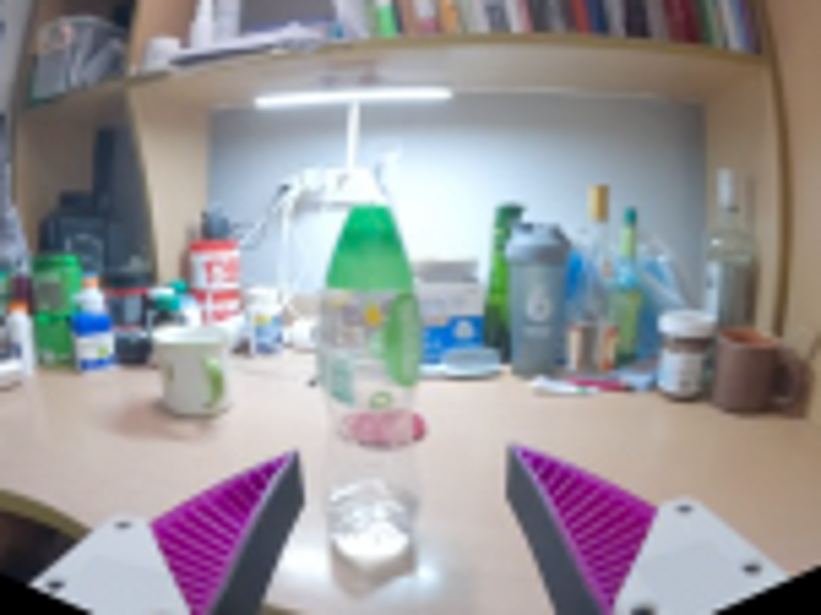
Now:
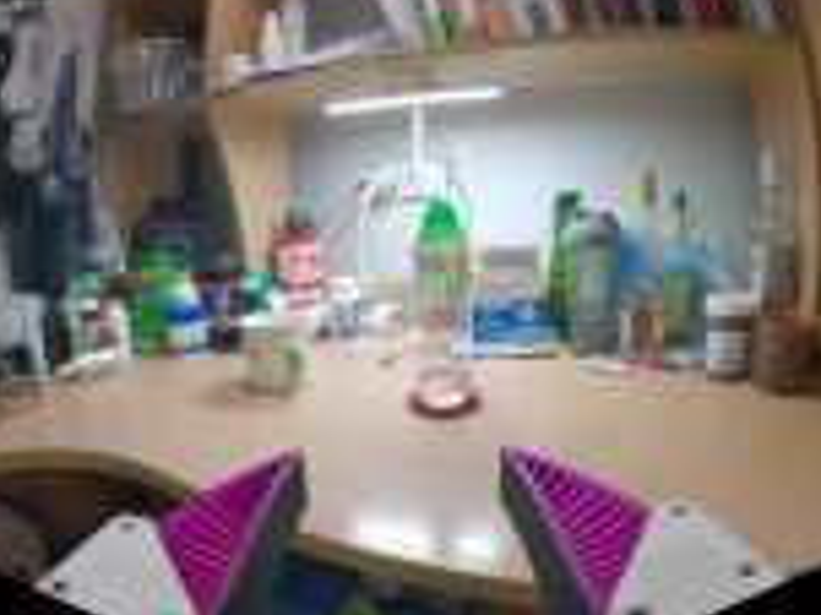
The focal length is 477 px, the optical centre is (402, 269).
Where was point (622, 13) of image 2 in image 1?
[588, 19]
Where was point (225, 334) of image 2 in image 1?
[135, 347]
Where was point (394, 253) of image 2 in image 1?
[317, 263]
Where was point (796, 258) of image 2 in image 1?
[752, 278]
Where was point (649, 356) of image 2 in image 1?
[599, 377]
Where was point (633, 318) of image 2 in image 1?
[581, 337]
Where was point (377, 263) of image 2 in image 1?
[300, 273]
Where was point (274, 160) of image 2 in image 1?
[192, 157]
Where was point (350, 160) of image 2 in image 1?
[272, 161]
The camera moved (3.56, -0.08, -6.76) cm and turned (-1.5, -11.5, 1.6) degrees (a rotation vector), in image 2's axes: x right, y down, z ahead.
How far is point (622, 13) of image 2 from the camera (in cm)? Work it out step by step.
Match in image 1: (588, 19)
Lens distortion: too large to triangulate
Depth ≈ 53.2 cm
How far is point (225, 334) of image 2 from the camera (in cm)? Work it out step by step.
Match in image 1: (135, 347)
Lens distortion: too large to triangulate
Depth ≈ 79.3 cm
